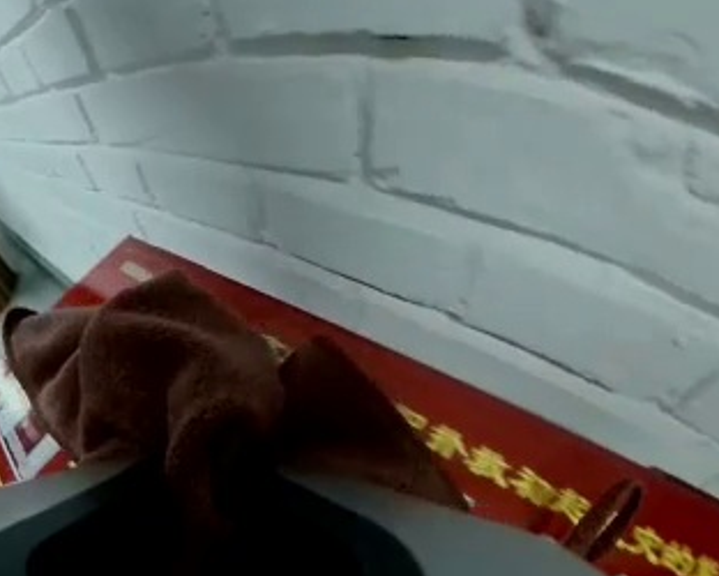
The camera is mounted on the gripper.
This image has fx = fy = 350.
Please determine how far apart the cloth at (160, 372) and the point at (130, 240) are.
5.1 inches
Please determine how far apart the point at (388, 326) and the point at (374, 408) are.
4.1 inches
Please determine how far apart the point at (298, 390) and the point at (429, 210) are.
3.6 inches
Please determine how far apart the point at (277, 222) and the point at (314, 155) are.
2.2 inches
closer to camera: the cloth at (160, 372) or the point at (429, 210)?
the cloth at (160, 372)
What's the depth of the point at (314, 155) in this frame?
6.2 inches
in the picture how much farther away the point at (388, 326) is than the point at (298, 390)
4.2 inches
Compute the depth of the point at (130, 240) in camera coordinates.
7.0 inches
